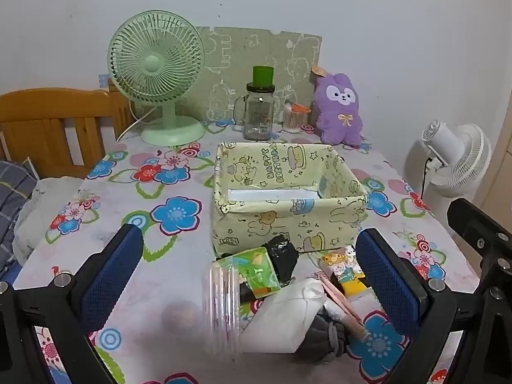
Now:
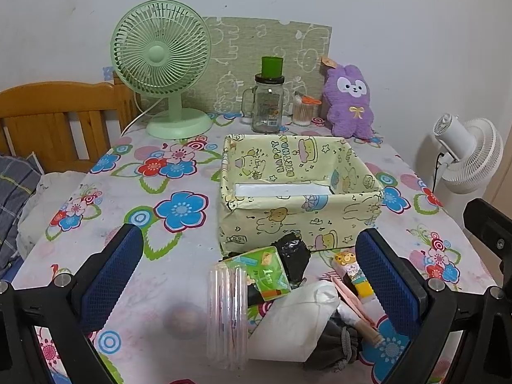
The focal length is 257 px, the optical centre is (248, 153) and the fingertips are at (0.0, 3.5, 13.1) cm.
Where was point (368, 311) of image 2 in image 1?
[355, 308]
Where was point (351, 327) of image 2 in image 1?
[338, 322]
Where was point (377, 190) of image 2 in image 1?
[361, 195]
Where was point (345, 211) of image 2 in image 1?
[332, 214]
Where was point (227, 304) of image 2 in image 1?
[221, 300]
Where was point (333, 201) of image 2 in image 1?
[319, 205]
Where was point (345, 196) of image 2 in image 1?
[331, 200]
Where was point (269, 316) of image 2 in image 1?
[261, 312]
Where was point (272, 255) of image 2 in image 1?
[262, 255]
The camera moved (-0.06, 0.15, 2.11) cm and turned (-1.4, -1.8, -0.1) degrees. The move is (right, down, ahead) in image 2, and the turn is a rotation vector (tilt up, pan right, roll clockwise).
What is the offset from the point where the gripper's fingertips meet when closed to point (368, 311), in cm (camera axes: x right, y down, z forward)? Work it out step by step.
Same point in image 1: (355, 308)
Lens distortion: too large to triangulate
Estimated depth ≈ 21.7 cm
Right of the camera ≈ 13.1 cm
Down from the camera ≈ 17.2 cm
Offset = (right, down, depth) - fingertips = (13.1, 17.2, 21.7) - (0.0, 3.5, 13.1) = (13.1, 13.7, 8.6) cm
Between the fingers? no
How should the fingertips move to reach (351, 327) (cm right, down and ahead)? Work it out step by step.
Same point in image 1: (338, 322)
Lens distortion: too large to triangulate
Estimated depth ≈ 19.1 cm
Right of the camera ≈ 10.0 cm
Down from the camera ≈ 16.9 cm
Offset = (right, down, depth) - fingertips = (10.0, 16.9, 19.1) - (0.0, 3.5, 13.1) = (10.0, 13.4, 6.0) cm
Between the fingers? no
